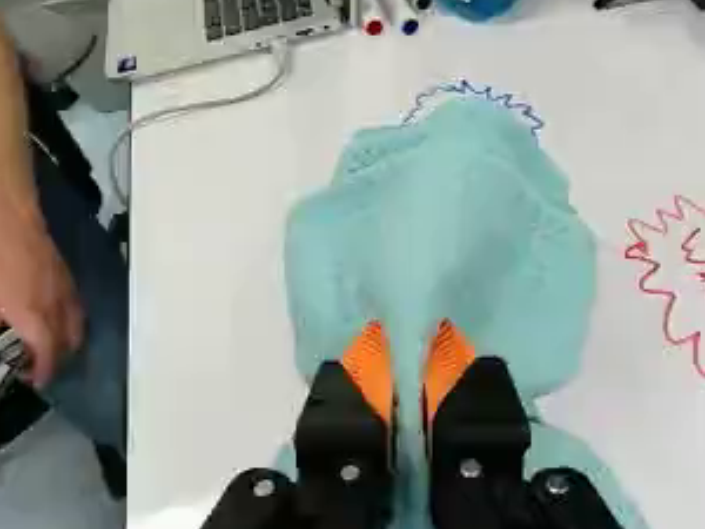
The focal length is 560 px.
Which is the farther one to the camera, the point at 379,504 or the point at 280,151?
the point at 280,151

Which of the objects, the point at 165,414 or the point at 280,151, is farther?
the point at 280,151

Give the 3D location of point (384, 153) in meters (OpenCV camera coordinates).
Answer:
(0.013, -0.045, 0.229)

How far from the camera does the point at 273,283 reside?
0.395 m

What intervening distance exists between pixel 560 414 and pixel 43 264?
1.582 feet

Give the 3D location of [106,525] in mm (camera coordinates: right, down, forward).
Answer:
(-460, 492, 1118)

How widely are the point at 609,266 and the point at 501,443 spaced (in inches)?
10.46

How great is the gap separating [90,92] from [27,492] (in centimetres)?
106.6

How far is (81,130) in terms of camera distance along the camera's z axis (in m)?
1.718

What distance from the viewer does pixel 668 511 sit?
0.917 ft

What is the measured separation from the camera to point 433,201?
20.7 centimetres

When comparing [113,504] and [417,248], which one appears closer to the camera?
[417,248]

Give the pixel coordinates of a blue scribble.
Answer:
(461,88)

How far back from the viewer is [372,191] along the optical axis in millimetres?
220

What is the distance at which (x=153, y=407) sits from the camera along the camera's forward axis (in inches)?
14.38

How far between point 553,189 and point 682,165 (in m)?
0.234

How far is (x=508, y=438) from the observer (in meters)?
0.127

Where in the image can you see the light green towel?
(440, 210)

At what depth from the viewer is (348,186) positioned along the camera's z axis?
0.734 feet
